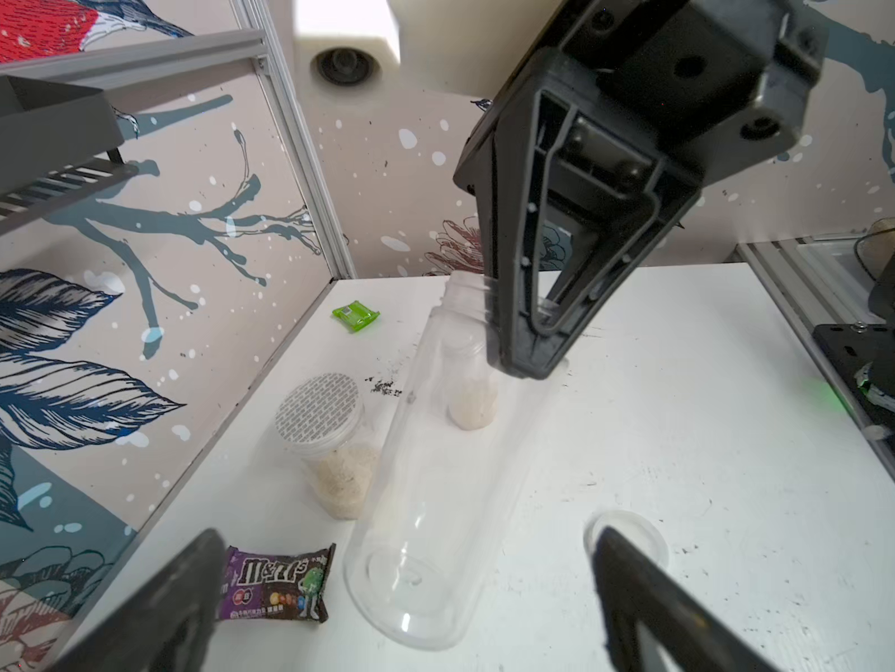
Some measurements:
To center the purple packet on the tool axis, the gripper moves 12 centimeters to the left and 26 centimeters down.
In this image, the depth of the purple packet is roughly 34 centimeters.
